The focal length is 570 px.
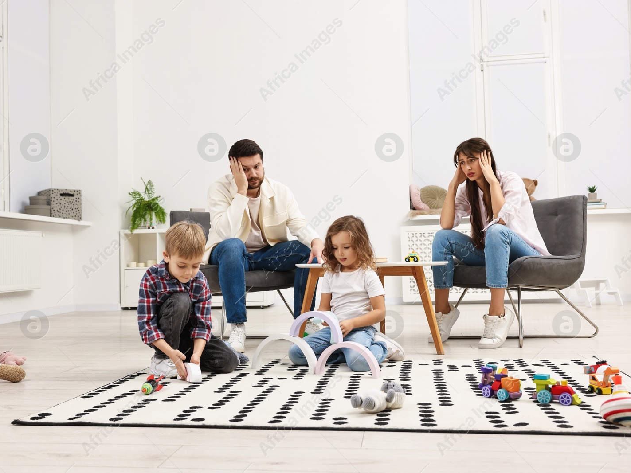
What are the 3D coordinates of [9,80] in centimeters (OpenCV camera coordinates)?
(-225, -115, 417)

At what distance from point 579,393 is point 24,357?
1804 mm

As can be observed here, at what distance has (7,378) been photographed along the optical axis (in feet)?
5.74

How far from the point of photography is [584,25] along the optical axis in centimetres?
476

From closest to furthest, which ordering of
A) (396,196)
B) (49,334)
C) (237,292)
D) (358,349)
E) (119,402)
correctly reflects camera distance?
(119,402), (358,349), (237,292), (49,334), (396,196)

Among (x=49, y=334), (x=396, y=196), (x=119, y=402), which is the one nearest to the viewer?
(x=119, y=402)

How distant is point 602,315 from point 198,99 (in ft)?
11.4

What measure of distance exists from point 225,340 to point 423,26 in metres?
3.45

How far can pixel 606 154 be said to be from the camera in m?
4.71

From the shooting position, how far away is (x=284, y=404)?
1.40m

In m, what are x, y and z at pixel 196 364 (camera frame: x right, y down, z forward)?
(-0.37, 0.40, 1.78)

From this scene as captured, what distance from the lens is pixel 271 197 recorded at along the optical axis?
273 cm

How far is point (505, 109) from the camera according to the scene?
4815 mm

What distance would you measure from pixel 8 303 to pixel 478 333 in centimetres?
313

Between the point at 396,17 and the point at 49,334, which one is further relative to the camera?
the point at 396,17

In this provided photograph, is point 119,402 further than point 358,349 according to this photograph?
No

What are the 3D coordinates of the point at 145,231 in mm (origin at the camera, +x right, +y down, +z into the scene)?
(-1377, -43, 4611)

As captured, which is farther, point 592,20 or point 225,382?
point 592,20

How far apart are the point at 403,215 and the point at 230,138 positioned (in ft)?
5.20

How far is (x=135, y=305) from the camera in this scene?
4.64 m

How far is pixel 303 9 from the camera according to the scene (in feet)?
15.8

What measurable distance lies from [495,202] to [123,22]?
12.4ft

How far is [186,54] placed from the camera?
4.93m
